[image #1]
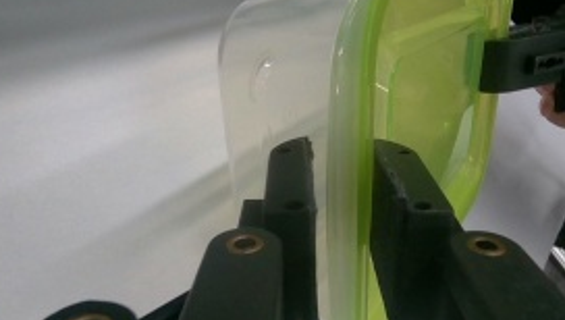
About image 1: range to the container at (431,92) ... 19.0 cm
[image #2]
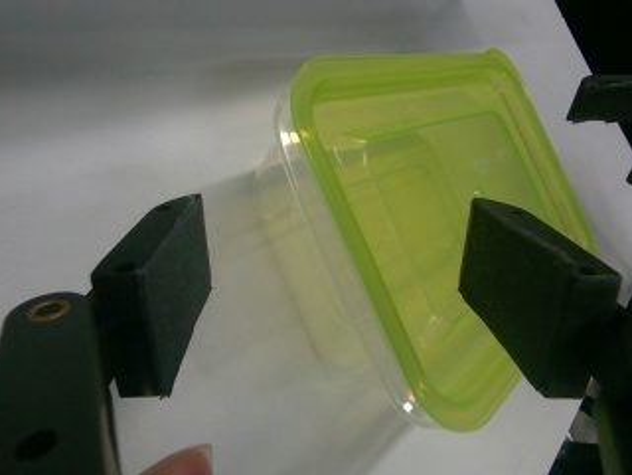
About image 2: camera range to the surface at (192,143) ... 14.7 cm
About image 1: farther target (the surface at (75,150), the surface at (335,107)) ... the surface at (75,150)
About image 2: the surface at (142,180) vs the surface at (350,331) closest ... the surface at (142,180)
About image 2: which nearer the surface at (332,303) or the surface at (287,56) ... the surface at (332,303)
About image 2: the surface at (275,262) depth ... 15.4 cm
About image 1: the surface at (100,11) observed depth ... 19.7 cm
